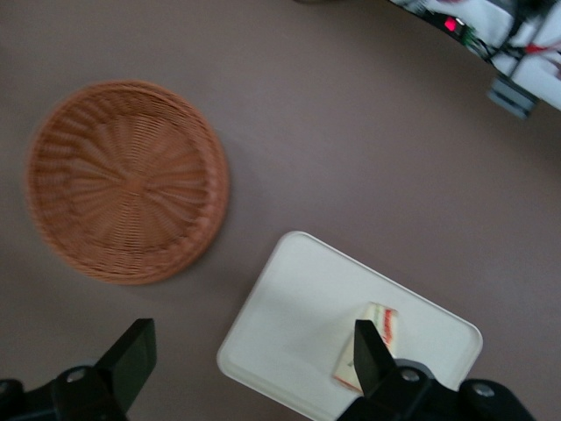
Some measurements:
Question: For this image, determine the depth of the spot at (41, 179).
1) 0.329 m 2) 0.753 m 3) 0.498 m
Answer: 3)

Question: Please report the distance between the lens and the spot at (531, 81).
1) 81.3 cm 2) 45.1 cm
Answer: 2)

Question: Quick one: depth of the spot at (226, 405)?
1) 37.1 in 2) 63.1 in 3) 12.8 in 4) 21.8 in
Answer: 4)

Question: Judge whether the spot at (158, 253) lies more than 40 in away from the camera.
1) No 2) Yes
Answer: 1)

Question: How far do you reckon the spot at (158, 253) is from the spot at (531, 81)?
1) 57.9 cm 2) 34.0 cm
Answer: 1)

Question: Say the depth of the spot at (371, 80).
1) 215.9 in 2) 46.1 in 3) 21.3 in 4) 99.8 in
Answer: 3)

